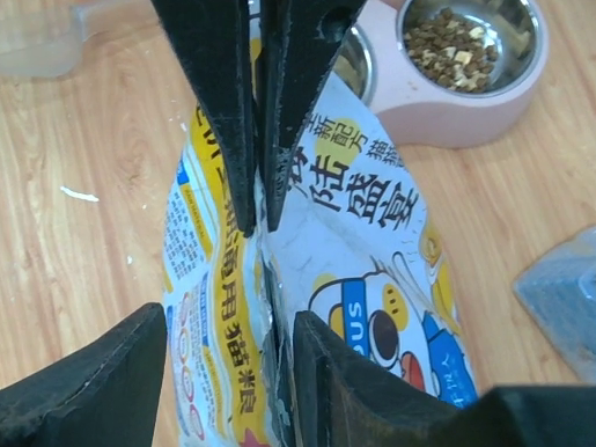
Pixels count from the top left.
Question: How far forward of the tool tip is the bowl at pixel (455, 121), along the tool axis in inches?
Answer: approx. 10.7in

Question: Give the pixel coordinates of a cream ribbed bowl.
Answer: I can't answer that: there isn't a cream ribbed bowl in the photo.

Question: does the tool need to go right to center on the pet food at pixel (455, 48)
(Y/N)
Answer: Y

